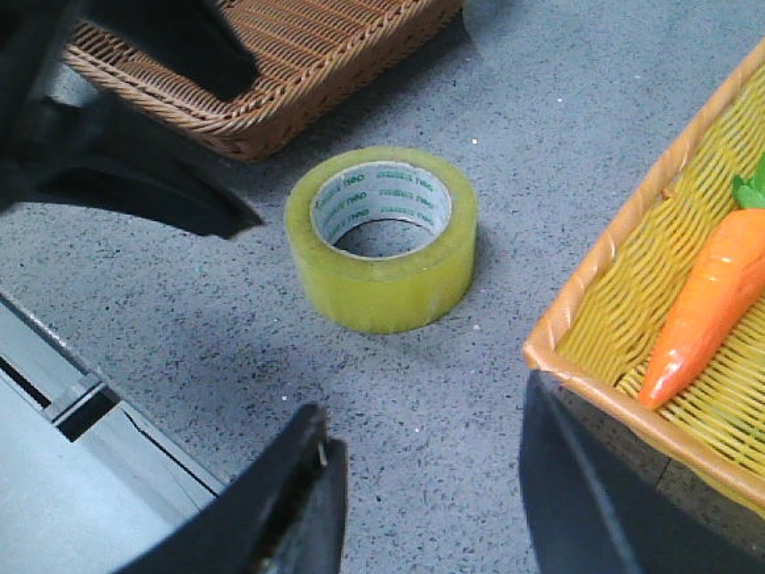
If the orange carrot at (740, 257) tows the tape behind it, which way is the pair heading in the image, left or right? right
If you kept only the pixel columns with index below width / 2, would the part of the yellow basket at (755, 425) still be visible? no
To crop this photo so the tape is cut out but the orange carrot stays in, which side should be trimmed: left or right? left
Cropping away the half of the image with the part of the yellow basket at (755, 425), which half would be kept, left or right? left
